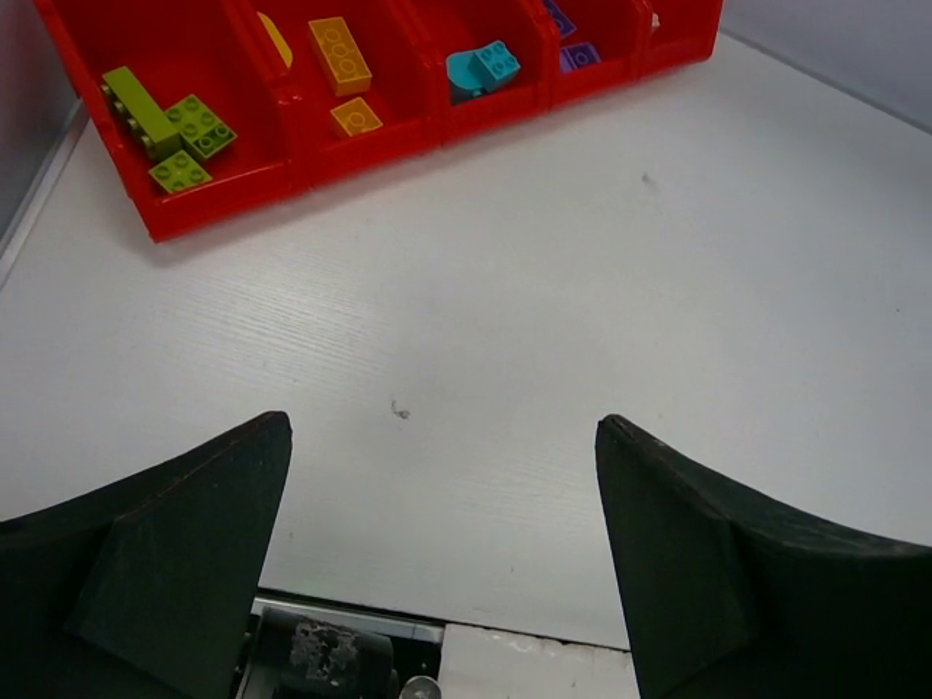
To line up with the green legos at (x=168, y=124), the gripper must shift left.
In the gripper's forward direction, the gap from the tips to the green legos at (x=168, y=124) measures 305 mm.
